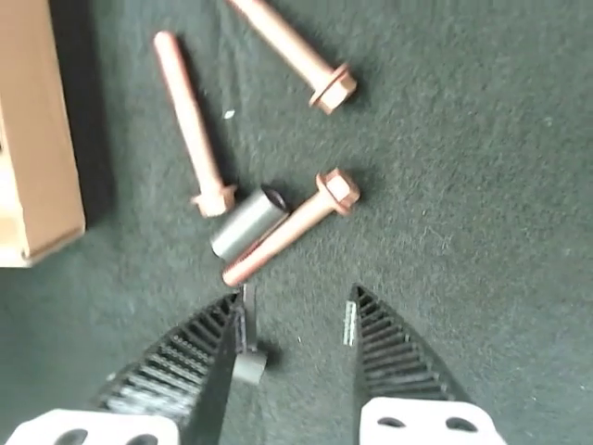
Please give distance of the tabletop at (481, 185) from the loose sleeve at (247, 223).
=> About 9.4 cm
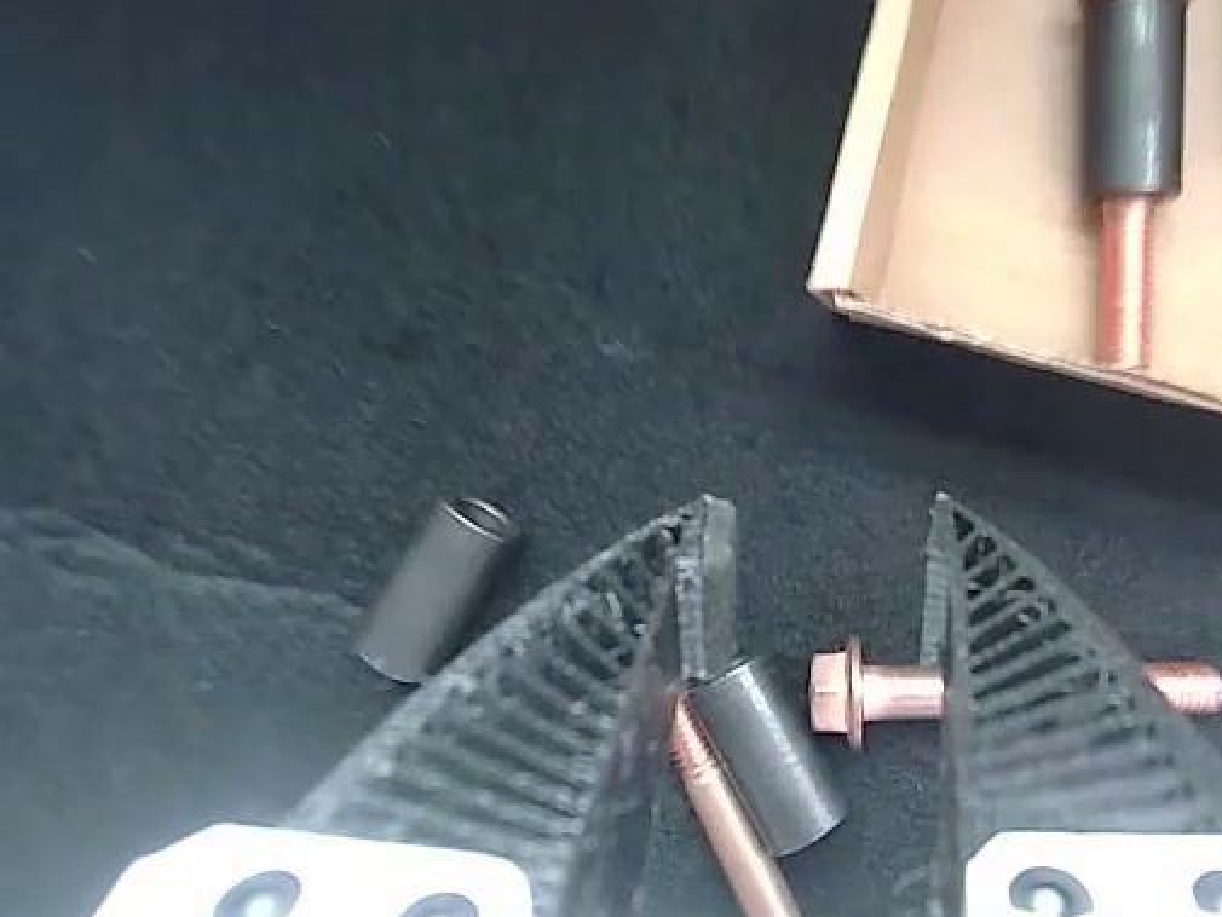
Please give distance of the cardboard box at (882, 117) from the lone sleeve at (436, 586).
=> About 11.9 cm
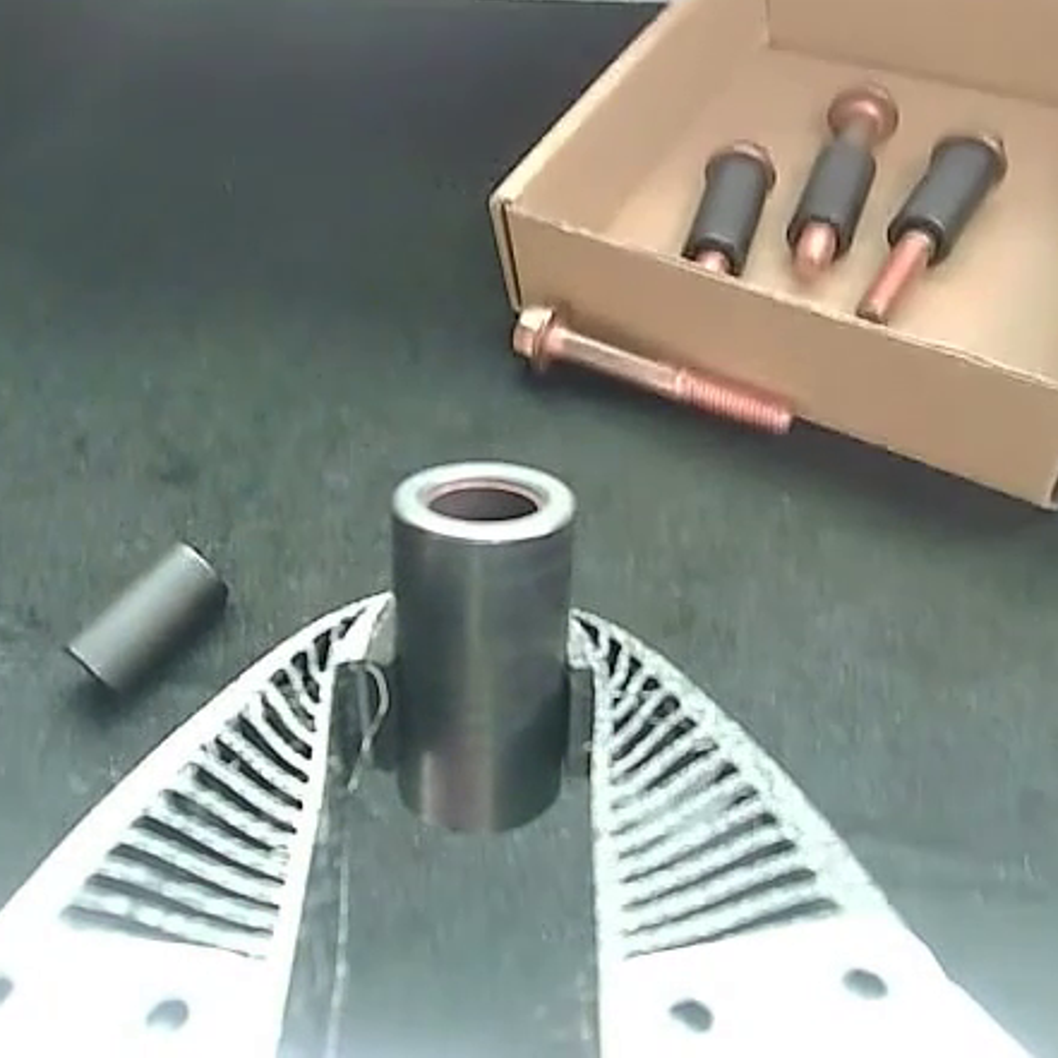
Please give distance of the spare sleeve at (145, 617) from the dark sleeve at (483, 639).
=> About 18.1 cm
